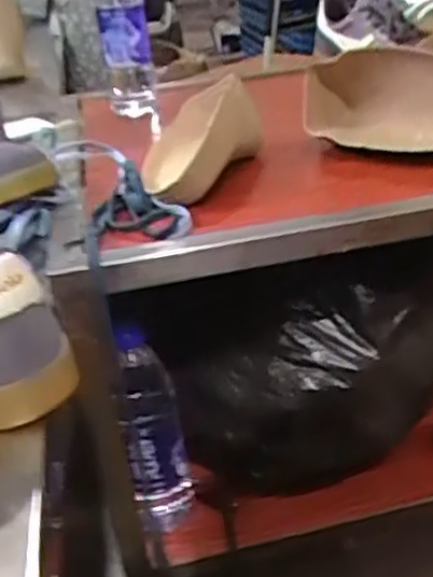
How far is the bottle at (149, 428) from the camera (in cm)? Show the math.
Edge pixels: (134, 327), (170, 530)
True size ≈ 19.7 cm
Size in the image = sqrt((170 - 134)^2 + (530 - 327)^2) = 206 px
Focal length ≈ 710 px
Distance = focal length * true size / size in the image = 710 * 19.7 / 206 = 67.9 cm
